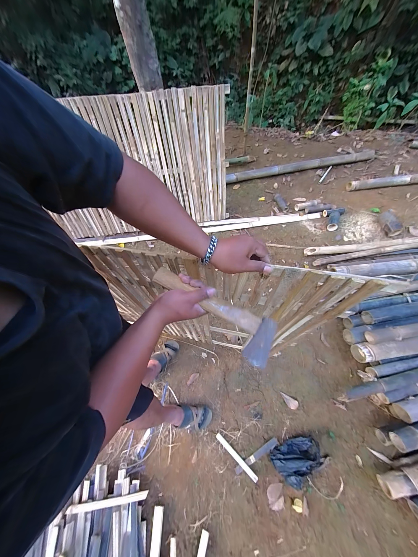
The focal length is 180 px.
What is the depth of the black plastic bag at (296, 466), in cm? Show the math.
Endpoints: (312, 438), (281, 475)
Actual span ≈ 23.7 cm
Span in pixels = √((312 − 281)² + (475 − 438)²) = 48 px
Distance = focal length × actual span ÷ span in pixels = 180 × 23.7 ÷ 48 = 88.9 cm
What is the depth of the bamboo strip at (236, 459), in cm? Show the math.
Endpoints: (217, 433), (257, 482)
Actual span ≈ 31.3 cm
Span in pixels = √((257 − 217)² + (482 − 433)²) = 63 px
Distance = focal length × actual span ÷ span in pixels = 180 × 31.3 ÷ 63 = 89.4 cm
